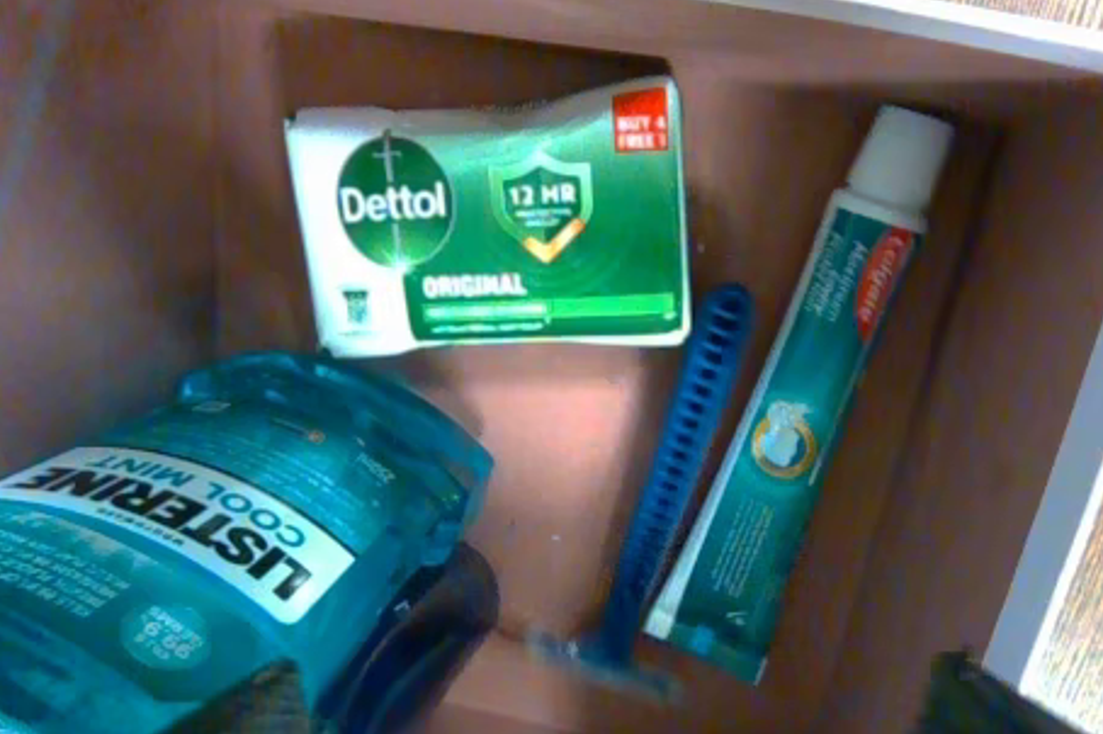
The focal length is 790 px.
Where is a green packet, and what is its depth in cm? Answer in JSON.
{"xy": [491, 219], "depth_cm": 16.9}
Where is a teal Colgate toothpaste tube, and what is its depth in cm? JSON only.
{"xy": [720, 601], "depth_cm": 21.0}
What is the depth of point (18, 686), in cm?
9.4
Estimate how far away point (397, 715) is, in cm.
16.7
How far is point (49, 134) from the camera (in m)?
0.155
